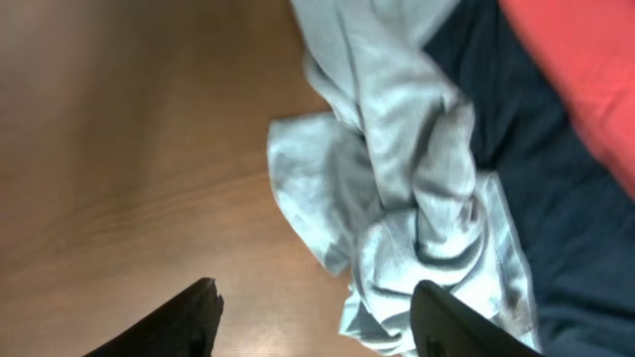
Prompt: hmm, the navy cloth garment at pixel (571, 208)... left of my hand or right?
Response: right

Prompt: Robot, is the orange-red cloth garment at pixel (576, 33) under 4 in from your finger tips?
Response: No.

Prompt: Robot, how far forward along the gripper's axis is the navy cloth garment at pixel (571, 208) from your fingertips in inches? A rough figure will do. Just the number.
Response: 4

